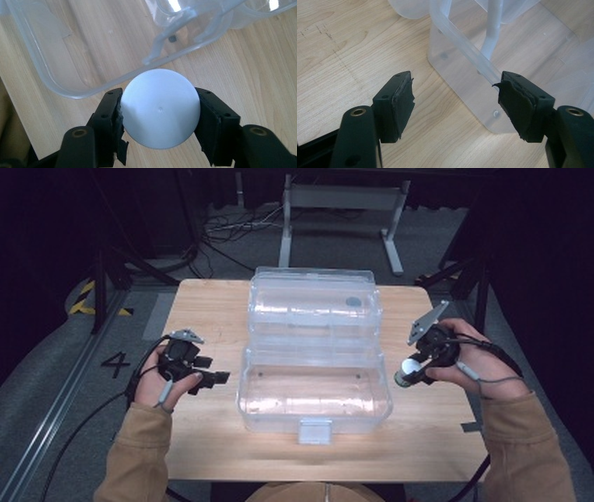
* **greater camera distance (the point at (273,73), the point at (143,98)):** The point at (273,73)
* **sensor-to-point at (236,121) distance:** 7.0 centimetres
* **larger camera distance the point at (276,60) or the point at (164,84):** The point at (276,60)
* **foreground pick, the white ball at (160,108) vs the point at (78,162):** The point at (78,162)
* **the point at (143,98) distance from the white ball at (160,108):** 0.9 centimetres
